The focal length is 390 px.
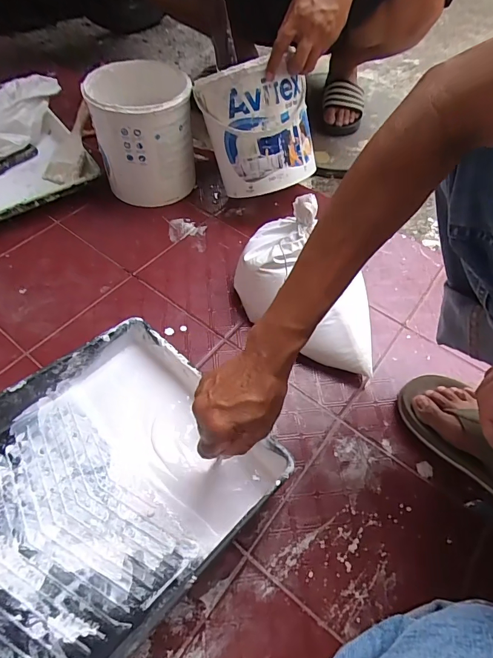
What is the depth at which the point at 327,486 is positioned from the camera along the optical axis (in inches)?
18.60

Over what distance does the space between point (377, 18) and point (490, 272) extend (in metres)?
0.628

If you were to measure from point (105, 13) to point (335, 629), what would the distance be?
1.495 meters

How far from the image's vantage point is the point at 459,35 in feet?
4.616

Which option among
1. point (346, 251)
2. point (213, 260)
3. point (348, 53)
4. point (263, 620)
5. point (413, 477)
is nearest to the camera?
point (346, 251)

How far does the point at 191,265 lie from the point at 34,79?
0.536 metres

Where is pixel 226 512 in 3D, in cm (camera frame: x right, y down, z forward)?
(-2.2, 19.6, 41.7)

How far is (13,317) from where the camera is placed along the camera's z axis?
593mm

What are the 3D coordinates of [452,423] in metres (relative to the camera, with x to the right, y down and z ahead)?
(0.257, 0.117, 0.485)

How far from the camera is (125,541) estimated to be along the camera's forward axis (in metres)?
0.378

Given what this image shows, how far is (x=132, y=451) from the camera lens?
0.443m

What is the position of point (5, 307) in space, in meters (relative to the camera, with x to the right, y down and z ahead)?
(-0.374, -0.033, 0.603)

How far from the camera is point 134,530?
0.387 meters

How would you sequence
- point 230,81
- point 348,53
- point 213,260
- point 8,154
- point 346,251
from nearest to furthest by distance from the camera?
point 346,251 → point 230,81 → point 213,260 → point 8,154 → point 348,53

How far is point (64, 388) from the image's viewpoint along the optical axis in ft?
1.555

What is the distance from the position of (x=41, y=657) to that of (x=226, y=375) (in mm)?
266

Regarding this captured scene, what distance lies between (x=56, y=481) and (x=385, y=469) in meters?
0.381

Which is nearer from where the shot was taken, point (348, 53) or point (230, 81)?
point (230, 81)

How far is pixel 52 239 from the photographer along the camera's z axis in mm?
689

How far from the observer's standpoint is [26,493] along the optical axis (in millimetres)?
392

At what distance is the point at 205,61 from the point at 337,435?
3.979 feet

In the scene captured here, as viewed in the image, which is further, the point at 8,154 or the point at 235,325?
the point at 8,154

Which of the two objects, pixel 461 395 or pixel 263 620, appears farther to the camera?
pixel 461 395
